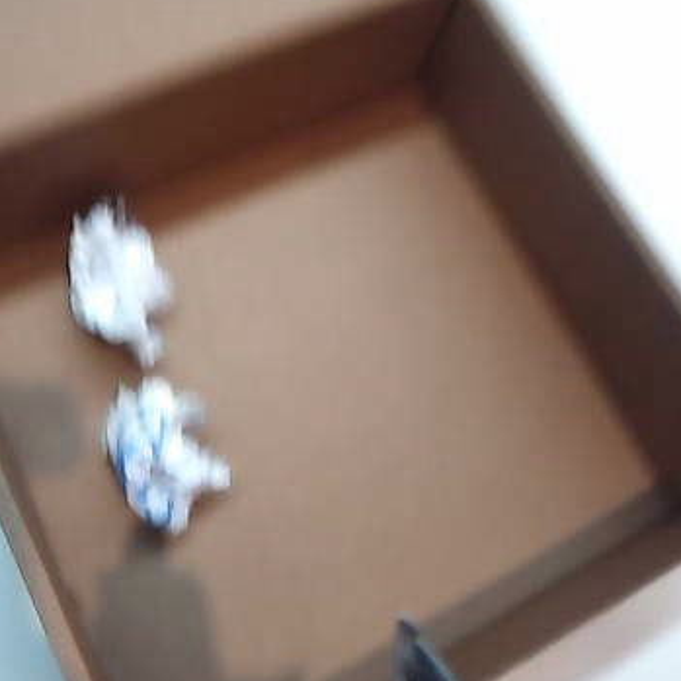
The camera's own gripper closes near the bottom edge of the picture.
The gap from the gripper tips to the box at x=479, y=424 is around 9.3 inches.
